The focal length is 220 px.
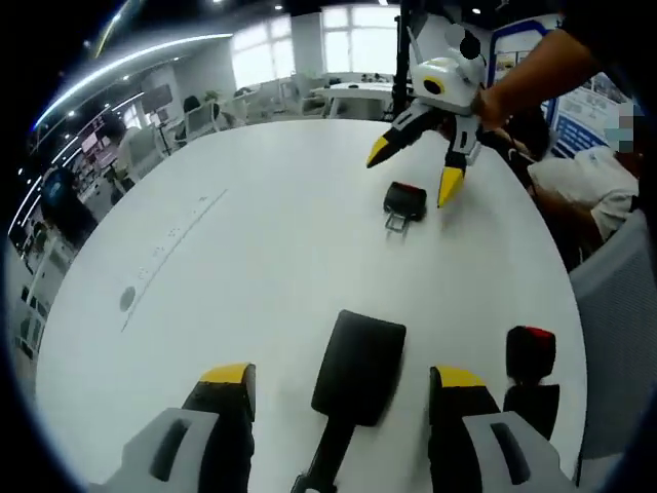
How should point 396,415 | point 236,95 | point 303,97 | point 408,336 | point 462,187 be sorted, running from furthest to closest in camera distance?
point 236,95, point 303,97, point 462,187, point 408,336, point 396,415

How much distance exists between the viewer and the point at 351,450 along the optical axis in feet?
0.369

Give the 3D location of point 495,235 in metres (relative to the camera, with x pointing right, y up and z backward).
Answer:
(0.215, 0.040, -0.239)

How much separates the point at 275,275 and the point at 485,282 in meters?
0.222

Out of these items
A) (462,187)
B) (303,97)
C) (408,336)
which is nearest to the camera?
(408,336)

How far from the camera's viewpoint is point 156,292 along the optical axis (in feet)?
0.664

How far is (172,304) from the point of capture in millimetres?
192

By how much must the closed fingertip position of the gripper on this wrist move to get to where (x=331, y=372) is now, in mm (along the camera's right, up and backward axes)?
(-8, -12, -14)

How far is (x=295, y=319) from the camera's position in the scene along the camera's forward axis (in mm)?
183

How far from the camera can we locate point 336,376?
0.421 ft

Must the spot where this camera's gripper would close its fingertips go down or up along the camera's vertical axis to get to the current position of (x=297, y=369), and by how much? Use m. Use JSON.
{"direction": "down", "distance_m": 0.023}

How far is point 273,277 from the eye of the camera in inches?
8.34

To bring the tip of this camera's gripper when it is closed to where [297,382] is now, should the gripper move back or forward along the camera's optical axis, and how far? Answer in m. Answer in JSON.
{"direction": "forward", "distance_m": 0.032}

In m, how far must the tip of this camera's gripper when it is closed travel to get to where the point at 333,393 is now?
0.026

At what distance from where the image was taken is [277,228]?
25.9 cm

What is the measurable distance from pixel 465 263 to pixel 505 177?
347mm

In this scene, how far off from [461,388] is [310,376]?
0.112 m

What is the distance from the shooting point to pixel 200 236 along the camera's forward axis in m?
0.261

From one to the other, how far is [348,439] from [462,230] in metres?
0.261

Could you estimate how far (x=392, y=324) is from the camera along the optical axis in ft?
0.480

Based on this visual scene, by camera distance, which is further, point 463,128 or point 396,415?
point 463,128

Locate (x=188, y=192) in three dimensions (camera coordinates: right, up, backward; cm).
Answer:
(-30.9, 14.9, -35.4)

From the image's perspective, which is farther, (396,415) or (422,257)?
(422,257)

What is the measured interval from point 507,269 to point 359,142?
1.328 feet

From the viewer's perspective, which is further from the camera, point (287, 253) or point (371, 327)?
point (287, 253)

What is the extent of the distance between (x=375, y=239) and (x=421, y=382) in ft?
0.510

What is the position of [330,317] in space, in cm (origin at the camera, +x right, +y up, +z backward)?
(-0.7, -4.6, -18.3)
